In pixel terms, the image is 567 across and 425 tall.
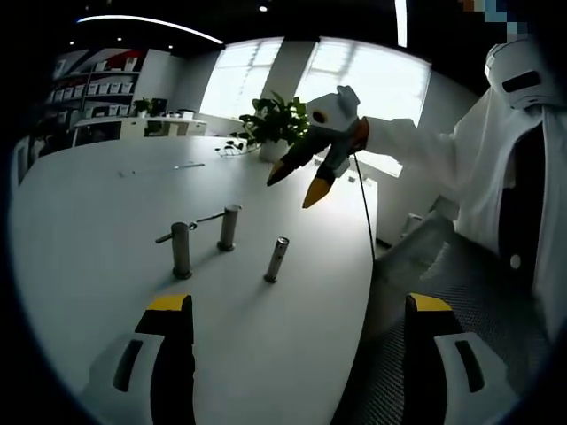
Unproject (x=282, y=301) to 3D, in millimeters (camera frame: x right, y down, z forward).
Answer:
(-16, 102, 206)

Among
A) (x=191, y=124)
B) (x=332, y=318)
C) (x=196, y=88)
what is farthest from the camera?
(x=196, y=88)

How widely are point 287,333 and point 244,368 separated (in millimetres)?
62

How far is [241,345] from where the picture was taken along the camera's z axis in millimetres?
139

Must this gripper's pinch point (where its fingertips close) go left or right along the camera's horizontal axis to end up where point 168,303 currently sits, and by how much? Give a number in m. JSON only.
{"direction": "left", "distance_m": 0.073}

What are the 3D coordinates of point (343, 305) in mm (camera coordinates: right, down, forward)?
(64, 120, 228)

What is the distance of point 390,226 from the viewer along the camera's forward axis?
7.568ft

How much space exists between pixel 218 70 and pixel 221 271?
4490 millimetres

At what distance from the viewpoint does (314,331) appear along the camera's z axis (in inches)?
7.04

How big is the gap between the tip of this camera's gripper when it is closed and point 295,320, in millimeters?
92

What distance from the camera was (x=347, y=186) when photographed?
39.43 inches

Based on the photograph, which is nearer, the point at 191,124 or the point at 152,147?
the point at 152,147

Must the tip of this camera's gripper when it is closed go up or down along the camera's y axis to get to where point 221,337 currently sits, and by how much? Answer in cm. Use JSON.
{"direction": "down", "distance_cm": 5.6}

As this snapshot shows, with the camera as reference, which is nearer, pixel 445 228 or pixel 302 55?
pixel 445 228

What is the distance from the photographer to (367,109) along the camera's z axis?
6.780ft

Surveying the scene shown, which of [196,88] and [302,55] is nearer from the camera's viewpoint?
[302,55]

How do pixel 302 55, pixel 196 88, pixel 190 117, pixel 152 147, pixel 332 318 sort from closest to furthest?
1. pixel 332 318
2. pixel 152 147
3. pixel 302 55
4. pixel 190 117
5. pixel 196 88

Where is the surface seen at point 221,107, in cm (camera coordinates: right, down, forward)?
(-149.0, -216.4, 307.6)

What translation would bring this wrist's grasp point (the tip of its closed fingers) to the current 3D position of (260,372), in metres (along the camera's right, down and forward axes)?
(-0.035, 0.079, 0.004)

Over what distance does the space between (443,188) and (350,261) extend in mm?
2402

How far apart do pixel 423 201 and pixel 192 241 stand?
2.557 m

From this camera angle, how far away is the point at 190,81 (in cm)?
322.8

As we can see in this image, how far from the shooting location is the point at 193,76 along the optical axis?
316.5cm

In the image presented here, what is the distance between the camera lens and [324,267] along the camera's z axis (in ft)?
0.957

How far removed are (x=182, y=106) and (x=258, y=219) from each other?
5.002 m

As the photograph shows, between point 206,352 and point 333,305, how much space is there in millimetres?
165

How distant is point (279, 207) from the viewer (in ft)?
1.460
